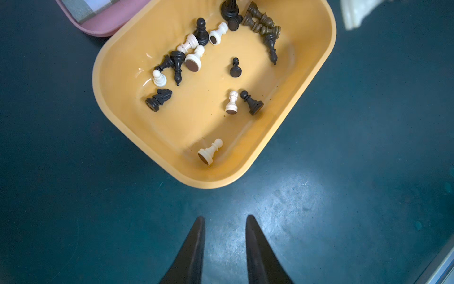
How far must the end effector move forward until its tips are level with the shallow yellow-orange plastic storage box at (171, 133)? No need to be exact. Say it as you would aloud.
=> Twelve centimetres.
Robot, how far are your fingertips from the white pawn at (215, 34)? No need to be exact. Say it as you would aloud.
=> Twenty-one centimetres.
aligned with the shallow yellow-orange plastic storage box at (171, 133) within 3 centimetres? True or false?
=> False.
